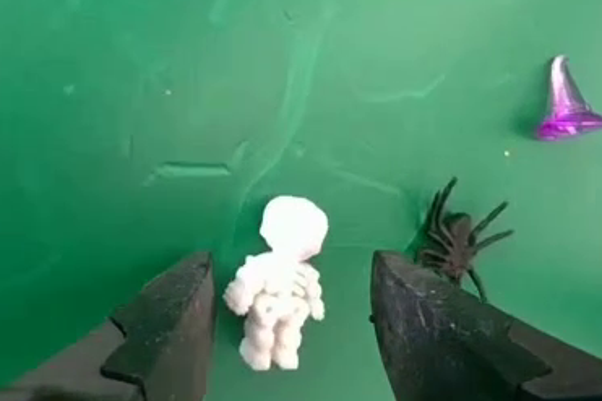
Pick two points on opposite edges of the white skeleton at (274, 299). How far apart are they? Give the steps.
True size ≈ 3.7 cm
Endpoints: (272, 368), (279, 196)
Size in the image = √((279 − 272)² + (368 − 196)²) = 172 px
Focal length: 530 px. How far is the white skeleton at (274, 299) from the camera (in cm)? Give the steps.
Depth = focal length × true size / size in the image = 530 × 3.7 / 172 = 11.4 cm
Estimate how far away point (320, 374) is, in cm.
12.3
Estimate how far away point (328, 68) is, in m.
0.116
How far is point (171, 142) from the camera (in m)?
0.104
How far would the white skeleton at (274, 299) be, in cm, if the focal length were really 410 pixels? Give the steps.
Depth = focal length × true size / size in the image = 410 × 3.7 / 172 = 8.8 cm
